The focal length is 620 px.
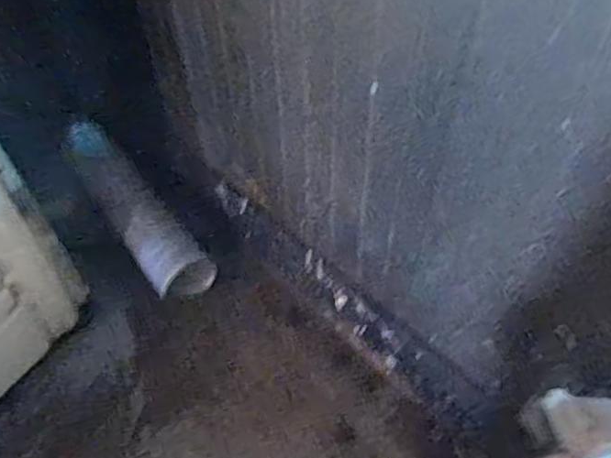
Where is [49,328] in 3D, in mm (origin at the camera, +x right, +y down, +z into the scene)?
(-256, 99, 620)

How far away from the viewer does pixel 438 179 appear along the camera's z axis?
410 mm

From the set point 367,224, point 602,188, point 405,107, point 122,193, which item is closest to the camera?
point 602,188

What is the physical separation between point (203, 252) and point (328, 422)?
23.3 cm

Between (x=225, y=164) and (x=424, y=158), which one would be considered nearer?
(x=424, y=158)

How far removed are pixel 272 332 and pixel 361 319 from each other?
117 mm

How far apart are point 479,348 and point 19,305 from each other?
0.417 m

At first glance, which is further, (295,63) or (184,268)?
(184,268)

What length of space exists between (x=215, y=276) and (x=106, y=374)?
0.506 feet

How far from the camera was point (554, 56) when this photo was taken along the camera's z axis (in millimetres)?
290

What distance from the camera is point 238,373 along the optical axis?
667mm

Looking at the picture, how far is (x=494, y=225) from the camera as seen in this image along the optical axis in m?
0.392

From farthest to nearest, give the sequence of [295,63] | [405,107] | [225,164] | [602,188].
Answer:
[225,164] > [295,63] > [405,107] > [602,188]

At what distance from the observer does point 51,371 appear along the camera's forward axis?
657mm

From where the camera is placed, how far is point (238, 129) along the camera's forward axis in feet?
1.959

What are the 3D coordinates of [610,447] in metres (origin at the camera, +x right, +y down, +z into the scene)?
(0.155, 0.112, 0.315)

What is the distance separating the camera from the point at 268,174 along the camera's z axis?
60.6cm

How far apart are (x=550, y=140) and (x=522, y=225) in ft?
0.224

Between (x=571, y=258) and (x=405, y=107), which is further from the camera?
(x=405, y=107)

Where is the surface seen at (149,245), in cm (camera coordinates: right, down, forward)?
(-17.7, 1.9, 70.5)

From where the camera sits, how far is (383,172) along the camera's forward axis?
1.493 ft

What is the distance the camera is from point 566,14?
0.903ft

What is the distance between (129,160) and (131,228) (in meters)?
0.097
